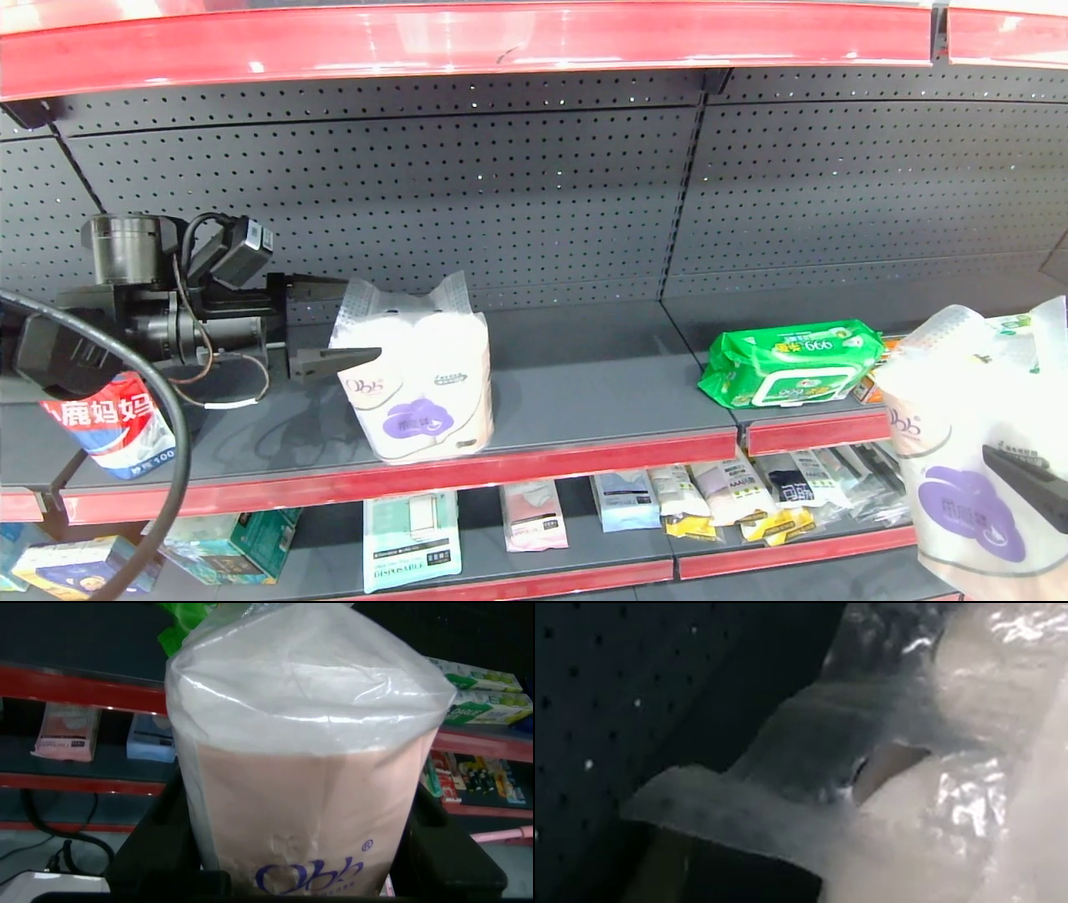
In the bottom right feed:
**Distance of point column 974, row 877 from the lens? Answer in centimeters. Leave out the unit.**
12.4

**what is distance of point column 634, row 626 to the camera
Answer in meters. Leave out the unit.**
0.437

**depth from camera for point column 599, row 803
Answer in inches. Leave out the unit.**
16.8

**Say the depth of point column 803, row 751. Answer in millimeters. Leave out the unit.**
155

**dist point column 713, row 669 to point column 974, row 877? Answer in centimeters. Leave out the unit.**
40.3

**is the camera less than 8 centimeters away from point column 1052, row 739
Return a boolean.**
False

